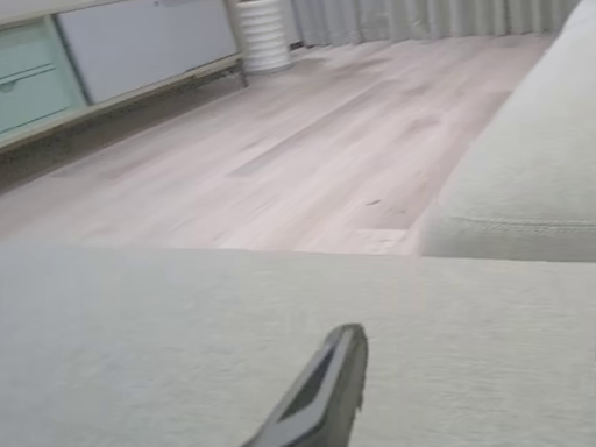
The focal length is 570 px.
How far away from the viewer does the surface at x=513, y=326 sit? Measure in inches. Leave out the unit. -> 10.6
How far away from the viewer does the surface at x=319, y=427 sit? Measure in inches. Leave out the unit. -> 3.2
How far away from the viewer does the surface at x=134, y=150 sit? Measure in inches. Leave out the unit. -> 94.4
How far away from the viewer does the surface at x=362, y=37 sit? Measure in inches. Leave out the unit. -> 153.2
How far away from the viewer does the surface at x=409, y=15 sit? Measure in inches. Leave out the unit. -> 144.3
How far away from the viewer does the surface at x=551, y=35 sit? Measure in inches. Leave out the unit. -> 123.1
